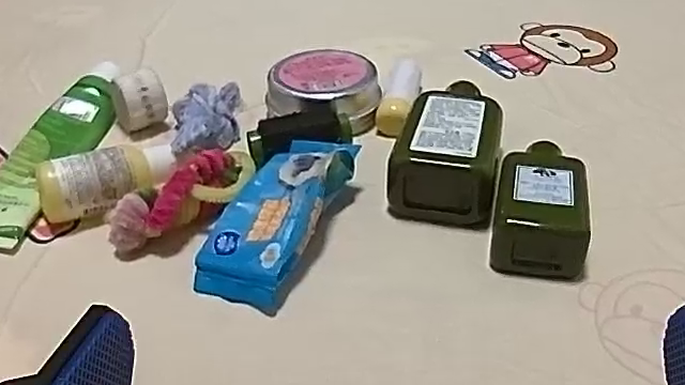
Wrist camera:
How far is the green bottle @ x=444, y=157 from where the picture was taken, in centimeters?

29.3cm

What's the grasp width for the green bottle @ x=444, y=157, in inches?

1.9in

